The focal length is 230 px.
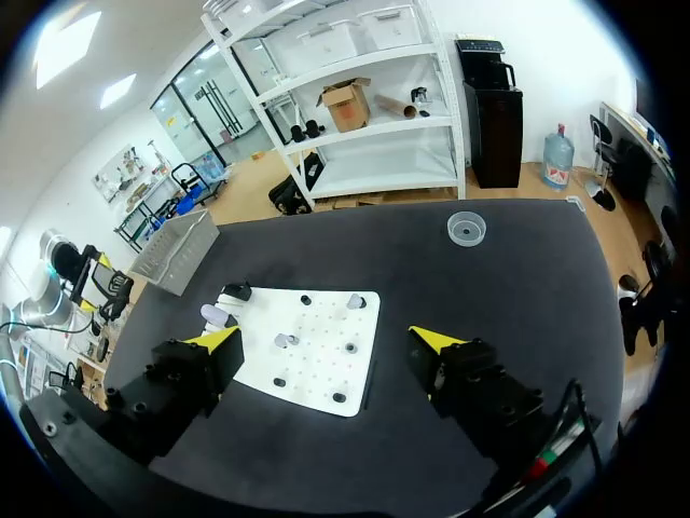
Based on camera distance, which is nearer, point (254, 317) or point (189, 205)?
point (254, 317)

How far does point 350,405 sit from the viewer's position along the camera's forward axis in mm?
207

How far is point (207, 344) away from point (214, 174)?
3.724m

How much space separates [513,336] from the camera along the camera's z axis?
0.184 m

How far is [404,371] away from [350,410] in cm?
7.3

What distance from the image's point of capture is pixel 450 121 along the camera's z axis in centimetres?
95.2

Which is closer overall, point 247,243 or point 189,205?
point 247,243

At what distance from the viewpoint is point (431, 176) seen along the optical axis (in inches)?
52.95

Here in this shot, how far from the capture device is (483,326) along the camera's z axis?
0.687 ft

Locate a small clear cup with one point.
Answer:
(466, 227)

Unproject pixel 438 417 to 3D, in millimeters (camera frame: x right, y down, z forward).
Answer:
(108, 167, 167)

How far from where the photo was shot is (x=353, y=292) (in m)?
0.304

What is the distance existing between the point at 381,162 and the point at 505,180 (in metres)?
0.964

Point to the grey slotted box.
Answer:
[178, 248]

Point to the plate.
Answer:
(325, 372)

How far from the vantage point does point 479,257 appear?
26.6cm

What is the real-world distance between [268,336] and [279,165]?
2.933 m

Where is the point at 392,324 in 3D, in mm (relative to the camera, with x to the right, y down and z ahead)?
(74, 87, 259)

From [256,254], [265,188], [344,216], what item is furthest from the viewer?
[265,188]

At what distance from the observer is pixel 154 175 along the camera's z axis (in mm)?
3291
